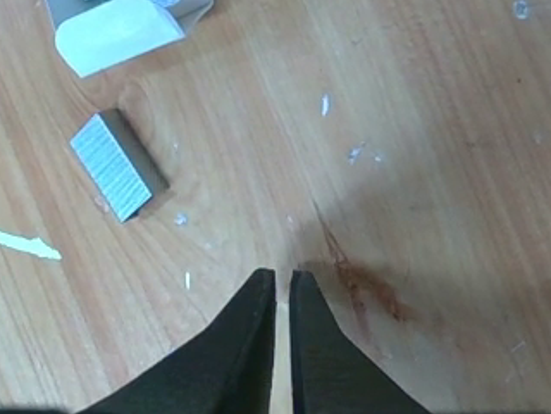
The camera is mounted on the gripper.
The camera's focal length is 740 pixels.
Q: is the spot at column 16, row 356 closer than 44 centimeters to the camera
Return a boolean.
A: true
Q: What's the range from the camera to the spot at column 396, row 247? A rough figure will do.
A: approximately 14 centimeters
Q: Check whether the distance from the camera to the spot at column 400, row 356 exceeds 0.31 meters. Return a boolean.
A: false
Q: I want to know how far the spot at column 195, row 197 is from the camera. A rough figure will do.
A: approximately 16 centimeters
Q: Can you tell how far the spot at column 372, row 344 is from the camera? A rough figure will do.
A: approximately 15 centimeters
